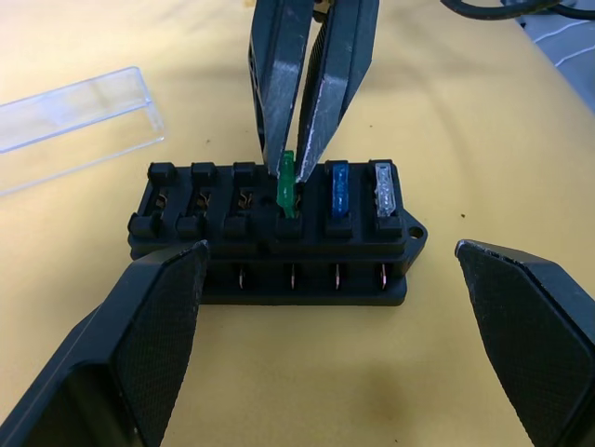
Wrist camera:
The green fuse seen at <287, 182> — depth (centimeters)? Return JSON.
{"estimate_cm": 11.8}

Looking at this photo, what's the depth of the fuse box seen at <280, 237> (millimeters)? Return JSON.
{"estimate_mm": 116}

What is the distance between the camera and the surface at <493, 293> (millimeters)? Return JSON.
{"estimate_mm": 85}

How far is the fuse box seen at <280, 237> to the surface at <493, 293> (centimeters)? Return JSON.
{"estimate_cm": 6.1}

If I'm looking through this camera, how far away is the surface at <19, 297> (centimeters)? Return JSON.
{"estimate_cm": 15.2}

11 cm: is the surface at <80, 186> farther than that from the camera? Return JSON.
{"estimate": true}

